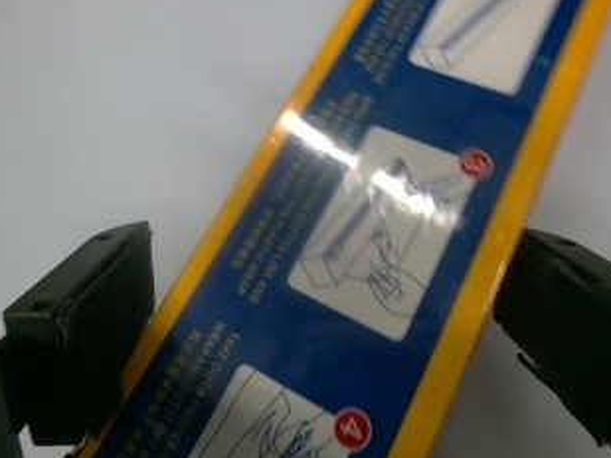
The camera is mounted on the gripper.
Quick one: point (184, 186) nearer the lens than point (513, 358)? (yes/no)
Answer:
no
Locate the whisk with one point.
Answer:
I'd need a view that shows the whisk, and this one doesn't.
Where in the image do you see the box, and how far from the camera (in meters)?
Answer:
(416, 141), 0.102 meters
